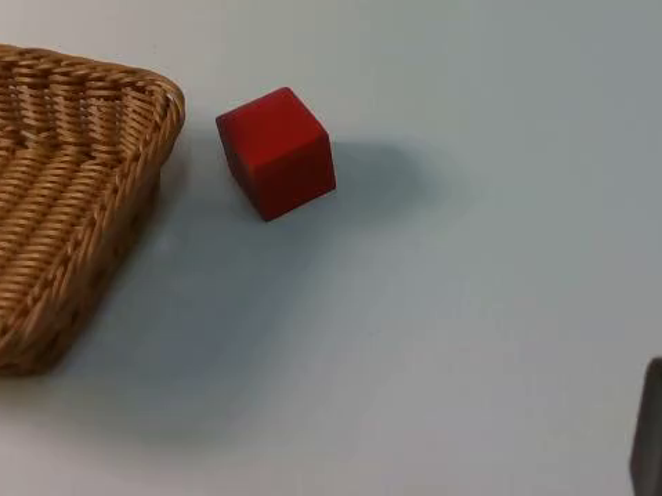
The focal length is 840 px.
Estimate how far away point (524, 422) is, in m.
0.41
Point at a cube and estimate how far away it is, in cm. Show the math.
Location: (275, 149)
Opposite edges: (253, 99), (304, 204)
Size in the image = √((304 - 253)² + (204 - 99)²) = 117 px
Actual size ≈ 6.9 cm
Distance = focal length × actual size / size in the image = 840 × 6.9 / 117 = 49.5 cm
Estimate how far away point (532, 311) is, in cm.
45.0
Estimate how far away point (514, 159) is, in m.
0.52
